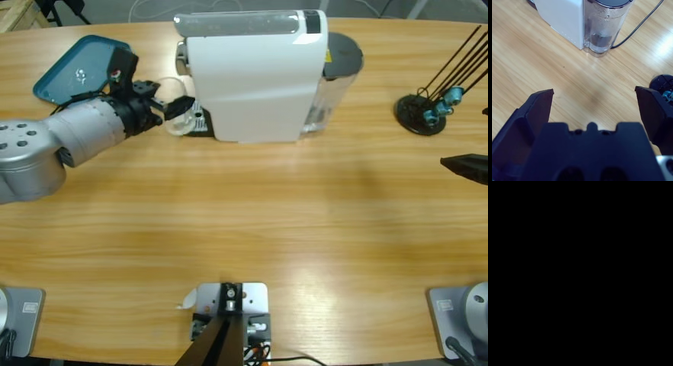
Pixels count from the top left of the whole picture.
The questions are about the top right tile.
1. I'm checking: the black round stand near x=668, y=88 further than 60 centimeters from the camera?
no
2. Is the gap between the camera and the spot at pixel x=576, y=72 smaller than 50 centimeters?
yes
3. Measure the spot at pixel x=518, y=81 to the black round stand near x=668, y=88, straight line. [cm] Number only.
41.4
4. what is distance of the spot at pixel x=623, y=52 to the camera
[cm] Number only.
36.0
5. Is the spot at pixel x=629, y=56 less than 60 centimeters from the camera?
yes
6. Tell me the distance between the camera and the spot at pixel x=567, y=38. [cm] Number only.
36.1
